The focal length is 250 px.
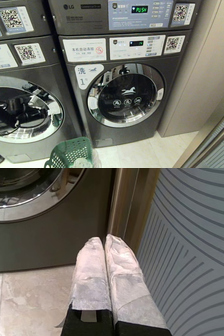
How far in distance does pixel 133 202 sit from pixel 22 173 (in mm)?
482

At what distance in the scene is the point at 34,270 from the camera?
40.19 inches

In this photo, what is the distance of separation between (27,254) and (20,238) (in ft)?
0.288

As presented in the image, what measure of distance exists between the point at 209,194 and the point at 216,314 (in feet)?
0.395

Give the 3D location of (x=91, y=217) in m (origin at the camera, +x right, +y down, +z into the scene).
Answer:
(-0.079, -0.122, 0.879)

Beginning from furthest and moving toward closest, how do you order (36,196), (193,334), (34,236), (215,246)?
(34,236)
(36,196)
(193,334)
(215,246)

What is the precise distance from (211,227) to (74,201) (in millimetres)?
610

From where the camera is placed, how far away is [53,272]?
102.9 centimetres

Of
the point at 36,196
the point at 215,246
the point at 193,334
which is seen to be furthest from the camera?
the point at 36,196

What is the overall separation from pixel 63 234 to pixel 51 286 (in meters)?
0.233

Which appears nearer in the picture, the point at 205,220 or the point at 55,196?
the point at 205,220

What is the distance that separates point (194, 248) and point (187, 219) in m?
0.033

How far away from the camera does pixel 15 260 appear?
940 millimetres

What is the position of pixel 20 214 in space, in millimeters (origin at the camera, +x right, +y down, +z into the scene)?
(-296, -122, 767)

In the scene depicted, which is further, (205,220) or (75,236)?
(75,236)

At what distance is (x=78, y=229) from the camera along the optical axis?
0.902 m

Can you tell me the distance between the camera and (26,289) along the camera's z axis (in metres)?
0.959

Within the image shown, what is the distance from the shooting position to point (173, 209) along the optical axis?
1.026 feet

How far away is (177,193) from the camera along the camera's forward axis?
29.7 centimetres

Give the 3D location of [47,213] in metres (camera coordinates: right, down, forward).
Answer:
(-0.216, -0.128, 0.804)

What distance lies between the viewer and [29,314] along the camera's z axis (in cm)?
89.3

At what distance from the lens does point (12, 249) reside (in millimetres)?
893

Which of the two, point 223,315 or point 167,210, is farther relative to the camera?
point 167,210
